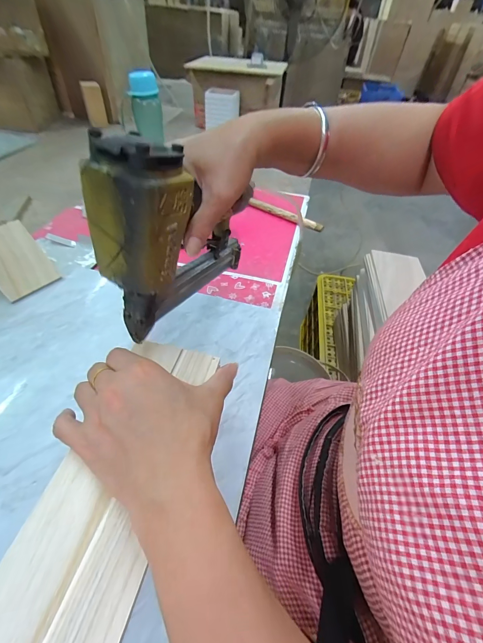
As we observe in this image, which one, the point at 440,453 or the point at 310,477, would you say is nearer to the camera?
the point at 440,453

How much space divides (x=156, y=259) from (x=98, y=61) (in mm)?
1270

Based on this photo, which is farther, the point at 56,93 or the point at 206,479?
the point at 56,93

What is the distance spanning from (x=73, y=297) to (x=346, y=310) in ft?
2.50

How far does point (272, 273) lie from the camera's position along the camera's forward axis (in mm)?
598

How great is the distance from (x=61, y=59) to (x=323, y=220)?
150.4 centimetres

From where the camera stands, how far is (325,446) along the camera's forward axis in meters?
0.33

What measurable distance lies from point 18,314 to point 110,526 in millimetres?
406

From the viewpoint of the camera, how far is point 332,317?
107.0 cm

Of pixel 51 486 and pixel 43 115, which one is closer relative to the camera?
pixel 51 486

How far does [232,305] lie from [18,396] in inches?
12.78

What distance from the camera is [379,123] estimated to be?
0.958 feet

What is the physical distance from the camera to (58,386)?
0.39 m

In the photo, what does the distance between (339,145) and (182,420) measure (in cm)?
29.5

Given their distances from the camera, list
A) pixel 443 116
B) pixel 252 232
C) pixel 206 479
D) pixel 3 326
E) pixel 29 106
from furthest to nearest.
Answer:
pixel 29 106, pixel 252 232, pixel 3 326, pixel 443 116, pixel 206 479

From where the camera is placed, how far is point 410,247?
208.9 centimetres

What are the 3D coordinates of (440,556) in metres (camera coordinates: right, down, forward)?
(0.086, 0.102, 0.128)

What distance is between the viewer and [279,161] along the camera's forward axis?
0.29m

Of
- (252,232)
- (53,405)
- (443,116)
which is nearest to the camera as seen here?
(443,116)

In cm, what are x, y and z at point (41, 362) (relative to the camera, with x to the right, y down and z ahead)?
(-27.6, 5.7, 40.9)

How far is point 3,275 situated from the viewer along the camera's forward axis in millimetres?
477

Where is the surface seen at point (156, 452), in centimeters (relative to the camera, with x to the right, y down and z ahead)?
(-5.4, 8.3, 18.6)

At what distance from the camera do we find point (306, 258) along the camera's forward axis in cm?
179.7
